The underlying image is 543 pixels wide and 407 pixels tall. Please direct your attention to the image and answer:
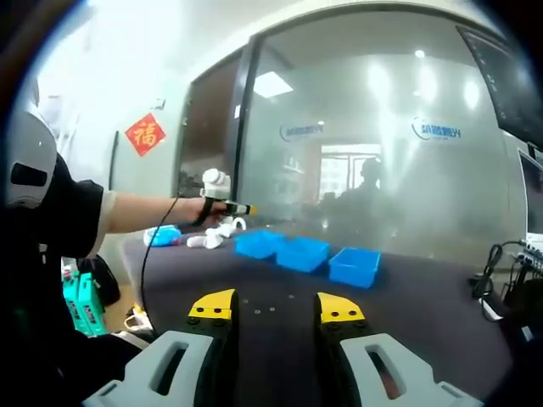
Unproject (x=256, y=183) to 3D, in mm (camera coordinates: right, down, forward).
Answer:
(-134, -144, 992)

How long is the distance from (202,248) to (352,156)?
0.692 m

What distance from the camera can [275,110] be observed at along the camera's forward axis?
2.956 feet

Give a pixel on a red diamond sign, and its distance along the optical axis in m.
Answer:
(144, 132), 1.239 m

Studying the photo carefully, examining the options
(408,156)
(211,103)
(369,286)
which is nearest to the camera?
(369,286)

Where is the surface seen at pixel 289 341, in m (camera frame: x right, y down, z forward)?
(0.013, 0.188, 0.207)

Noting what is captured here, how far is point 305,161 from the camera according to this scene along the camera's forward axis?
0.821 m

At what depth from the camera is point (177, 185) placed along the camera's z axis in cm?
161.1

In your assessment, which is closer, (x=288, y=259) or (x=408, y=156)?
(x=288, y=259)

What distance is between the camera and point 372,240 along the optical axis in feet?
2.191

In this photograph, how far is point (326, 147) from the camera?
759mm

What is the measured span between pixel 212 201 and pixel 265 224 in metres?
0.571

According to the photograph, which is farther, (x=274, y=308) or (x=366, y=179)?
(x=366, y=179)

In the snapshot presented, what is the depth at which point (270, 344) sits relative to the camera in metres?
0.198

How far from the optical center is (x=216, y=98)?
4.283 ft

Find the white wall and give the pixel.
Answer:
[120, 93]

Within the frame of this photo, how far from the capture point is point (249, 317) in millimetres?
258

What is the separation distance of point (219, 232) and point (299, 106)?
738mm

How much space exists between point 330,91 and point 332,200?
1.780 feet
